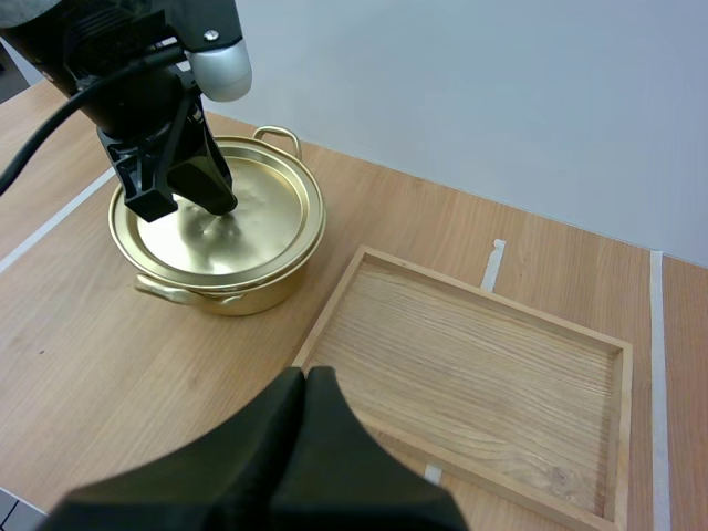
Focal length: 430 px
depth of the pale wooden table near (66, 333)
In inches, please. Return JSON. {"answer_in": 14.7}
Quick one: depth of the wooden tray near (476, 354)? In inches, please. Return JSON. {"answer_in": 14.7}
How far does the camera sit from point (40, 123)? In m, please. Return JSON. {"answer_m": 0.546}
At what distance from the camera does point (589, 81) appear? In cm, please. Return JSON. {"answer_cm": 36.5}
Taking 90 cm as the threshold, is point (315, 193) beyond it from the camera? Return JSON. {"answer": false}
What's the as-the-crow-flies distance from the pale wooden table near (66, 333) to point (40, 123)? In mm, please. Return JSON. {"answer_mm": 335}
